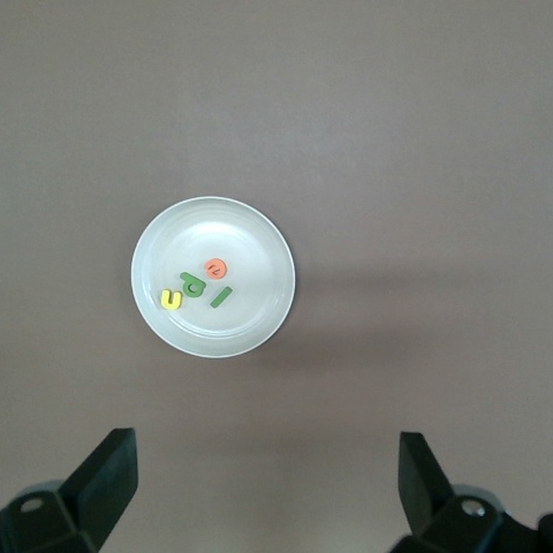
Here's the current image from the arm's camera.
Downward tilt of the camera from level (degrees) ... 80
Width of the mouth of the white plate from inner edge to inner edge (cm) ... 19
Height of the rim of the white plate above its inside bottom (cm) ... 2
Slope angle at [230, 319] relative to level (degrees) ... 3
